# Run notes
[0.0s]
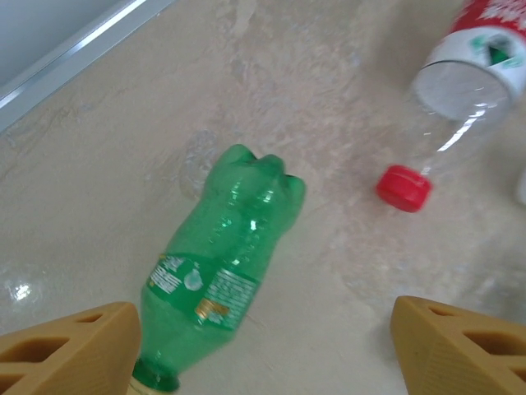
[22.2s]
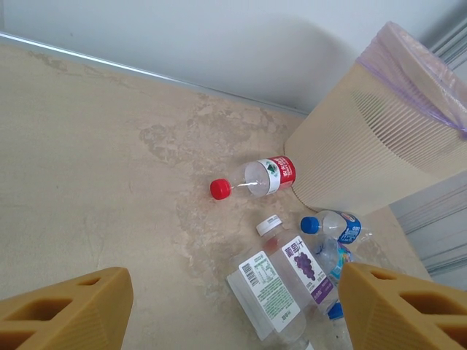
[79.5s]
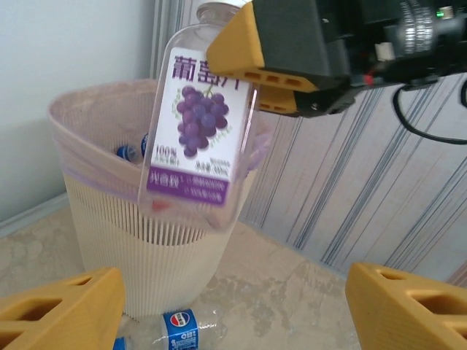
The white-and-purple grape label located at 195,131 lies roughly 4.2 in from the fingertips.
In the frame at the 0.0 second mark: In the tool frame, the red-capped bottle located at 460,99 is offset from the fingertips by 5.0 in right, 1.5 in up and 5.6 in forward.
